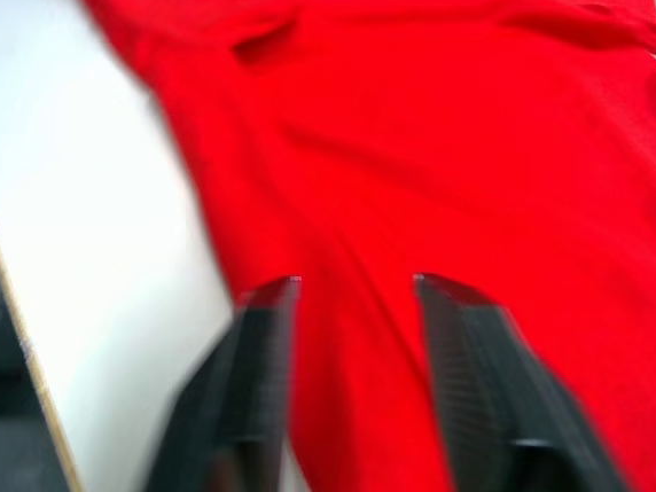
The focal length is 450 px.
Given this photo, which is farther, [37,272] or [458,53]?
[458,53]

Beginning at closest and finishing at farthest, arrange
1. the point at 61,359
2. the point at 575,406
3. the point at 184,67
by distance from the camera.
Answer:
1. the point at 575,406
2. the point at 61,359
3. the point at 184,67

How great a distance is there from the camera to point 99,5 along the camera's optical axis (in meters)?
0.244

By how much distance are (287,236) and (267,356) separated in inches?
4.20

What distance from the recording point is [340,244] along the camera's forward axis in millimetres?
175

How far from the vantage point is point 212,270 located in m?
0.171

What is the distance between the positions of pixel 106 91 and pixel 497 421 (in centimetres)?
22.8

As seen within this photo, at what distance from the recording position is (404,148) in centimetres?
20.7

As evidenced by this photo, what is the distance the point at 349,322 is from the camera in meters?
0.159

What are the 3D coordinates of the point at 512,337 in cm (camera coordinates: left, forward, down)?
(-2.8, 6.9, 1.4)

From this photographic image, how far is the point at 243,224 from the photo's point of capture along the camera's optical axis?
0.177m

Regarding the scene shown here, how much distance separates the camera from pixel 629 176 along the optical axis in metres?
0.212

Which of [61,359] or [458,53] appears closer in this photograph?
[61,359]

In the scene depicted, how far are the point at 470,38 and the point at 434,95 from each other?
55mm

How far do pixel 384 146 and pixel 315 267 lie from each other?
72 millimetres

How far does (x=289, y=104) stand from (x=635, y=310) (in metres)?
0.175

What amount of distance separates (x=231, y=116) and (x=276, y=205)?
5.5 cm

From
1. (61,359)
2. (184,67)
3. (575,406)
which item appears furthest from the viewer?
(184,67)

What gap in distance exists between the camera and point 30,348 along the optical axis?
0.150 meters

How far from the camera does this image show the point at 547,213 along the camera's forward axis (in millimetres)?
195

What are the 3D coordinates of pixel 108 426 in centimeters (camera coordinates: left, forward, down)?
(6.8, 14.0, 5.6)

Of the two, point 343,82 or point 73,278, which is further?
point 343,82

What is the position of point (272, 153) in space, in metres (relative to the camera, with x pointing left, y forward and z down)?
(0.024, 0.195, -0.040)
